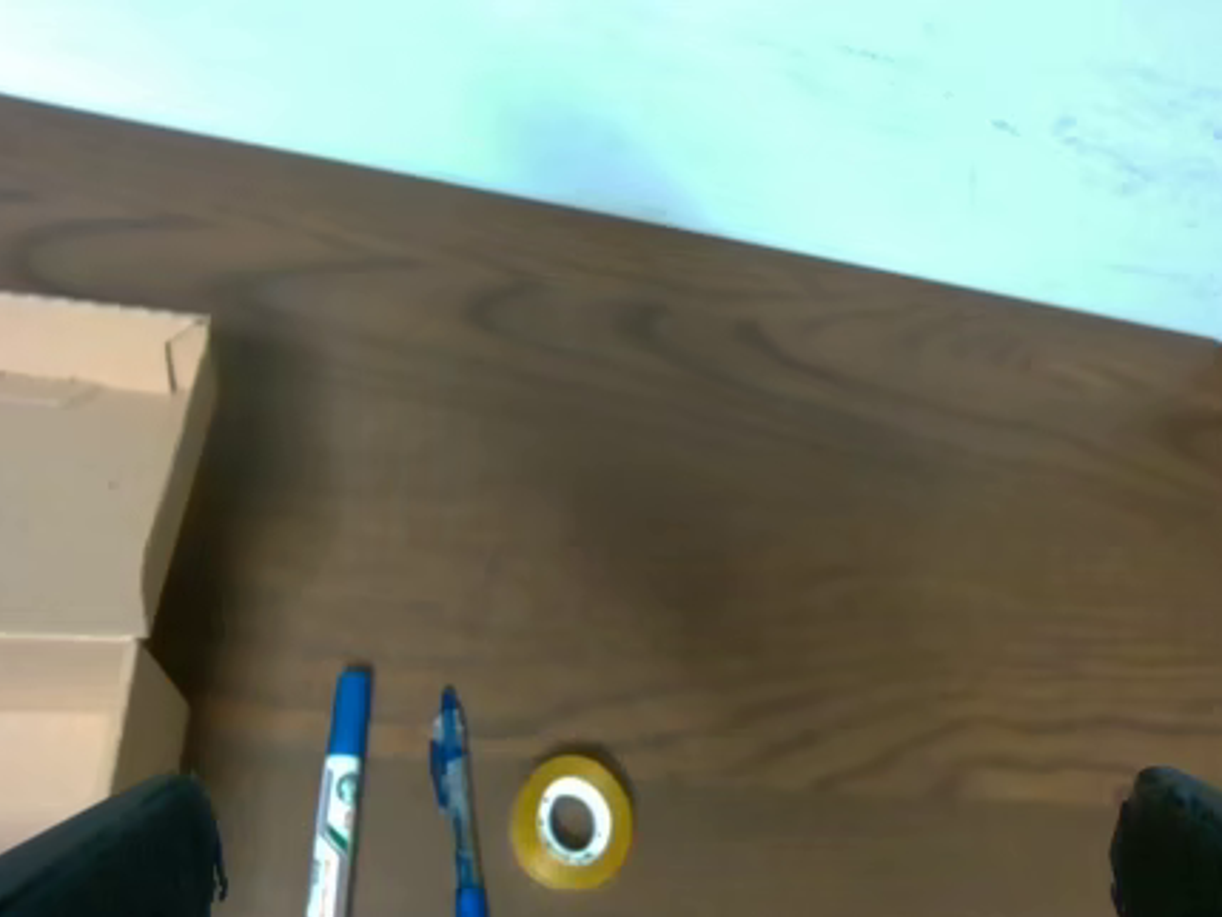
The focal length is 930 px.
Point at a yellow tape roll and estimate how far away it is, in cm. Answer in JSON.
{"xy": [568, 867], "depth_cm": 41.0}
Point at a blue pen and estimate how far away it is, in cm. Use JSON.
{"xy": [448, 727], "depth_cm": 43.3}
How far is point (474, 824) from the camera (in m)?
0.42
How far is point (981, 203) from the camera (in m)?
0.58
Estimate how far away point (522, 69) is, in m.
0.50
